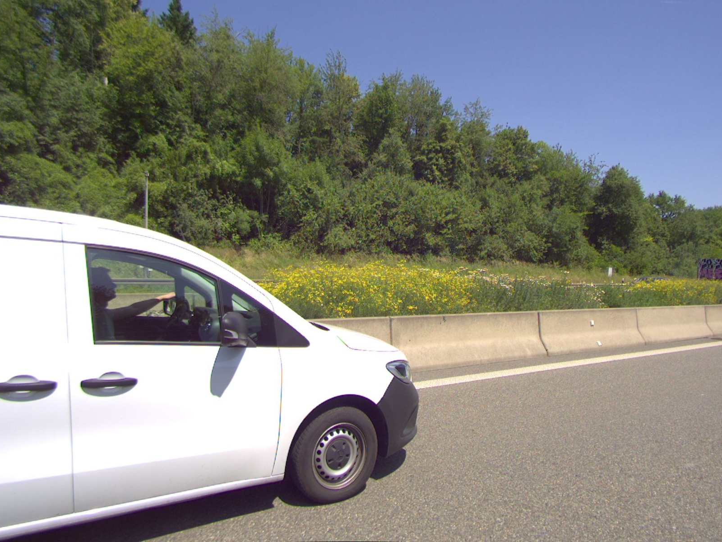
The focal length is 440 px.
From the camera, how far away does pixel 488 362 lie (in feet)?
24.3

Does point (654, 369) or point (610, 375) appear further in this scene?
point (654, 369)

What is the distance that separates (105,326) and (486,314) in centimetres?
673

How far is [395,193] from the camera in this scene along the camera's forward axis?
132 ft

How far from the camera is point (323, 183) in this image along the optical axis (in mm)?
35479

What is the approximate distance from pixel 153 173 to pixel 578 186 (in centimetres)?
5500

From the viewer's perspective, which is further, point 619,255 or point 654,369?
point 619,255

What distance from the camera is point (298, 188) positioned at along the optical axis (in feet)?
114

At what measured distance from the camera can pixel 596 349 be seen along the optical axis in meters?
8.96

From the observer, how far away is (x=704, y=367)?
24.8 ft

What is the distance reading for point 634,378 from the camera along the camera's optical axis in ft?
21.9

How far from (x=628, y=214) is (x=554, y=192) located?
1009cm

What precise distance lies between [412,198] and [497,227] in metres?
13.7

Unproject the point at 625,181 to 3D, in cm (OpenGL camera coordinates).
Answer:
(3646, 1186, -6199)

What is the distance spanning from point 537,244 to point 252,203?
3051 centimetres

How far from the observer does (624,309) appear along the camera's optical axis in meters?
10.4

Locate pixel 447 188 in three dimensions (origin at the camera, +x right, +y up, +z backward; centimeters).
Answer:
(933, 861, -4838)

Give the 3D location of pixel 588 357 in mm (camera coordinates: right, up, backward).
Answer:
(4153, -1519, -8181)

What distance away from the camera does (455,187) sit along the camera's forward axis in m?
43.5

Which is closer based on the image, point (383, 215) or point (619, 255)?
point (383, 215)

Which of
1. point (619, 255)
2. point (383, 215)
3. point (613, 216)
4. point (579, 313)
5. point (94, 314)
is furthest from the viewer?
point (613, 216)

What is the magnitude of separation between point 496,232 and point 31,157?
1629 inches

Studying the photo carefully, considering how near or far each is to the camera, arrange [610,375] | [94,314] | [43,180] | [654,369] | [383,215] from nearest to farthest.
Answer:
[94,314] < [610,375] < [654,369] < [43,180] < [383,215]
